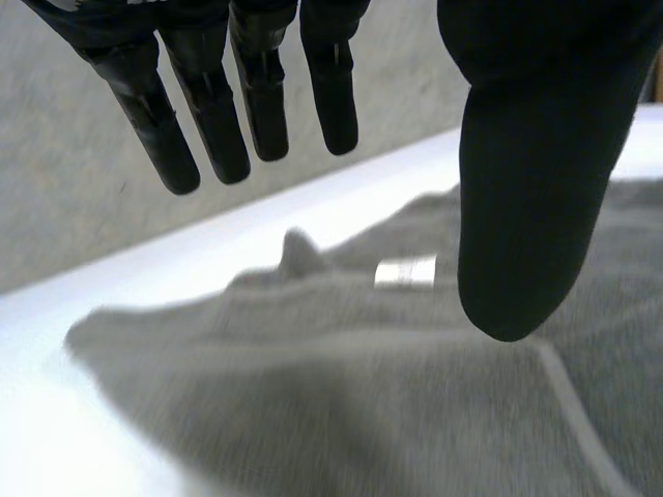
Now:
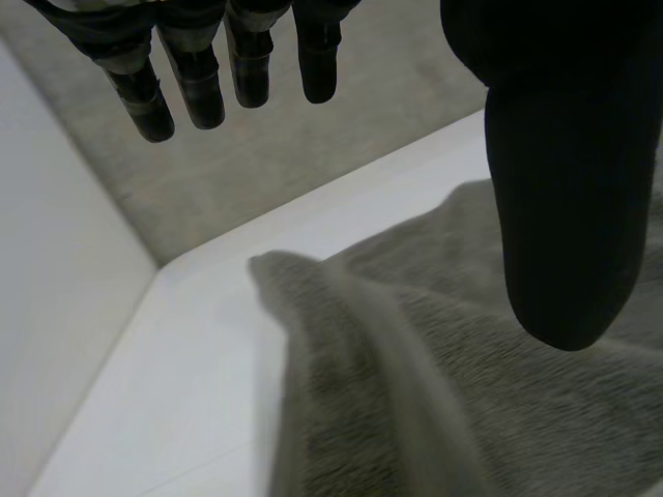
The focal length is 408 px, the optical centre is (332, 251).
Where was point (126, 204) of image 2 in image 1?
out of view
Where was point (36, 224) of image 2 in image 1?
out of view
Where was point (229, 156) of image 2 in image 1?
[23, 207]
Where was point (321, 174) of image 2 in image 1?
[138, 233]
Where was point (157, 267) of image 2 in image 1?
out of view
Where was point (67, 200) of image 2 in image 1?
out of view
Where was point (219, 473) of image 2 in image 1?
out of view
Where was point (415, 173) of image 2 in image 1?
[230, 243]
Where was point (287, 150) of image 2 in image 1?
[98, 205]
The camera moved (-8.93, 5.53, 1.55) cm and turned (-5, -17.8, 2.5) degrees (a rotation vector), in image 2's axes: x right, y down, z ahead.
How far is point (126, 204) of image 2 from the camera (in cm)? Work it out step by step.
In image 1: out of view, so can't triangulate
Depth by eye ≈ 72.1 cm
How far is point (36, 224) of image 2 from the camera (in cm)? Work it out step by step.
In image 1: out of view, so can't triangulate
Depth by eye ≈ 48.8 cm
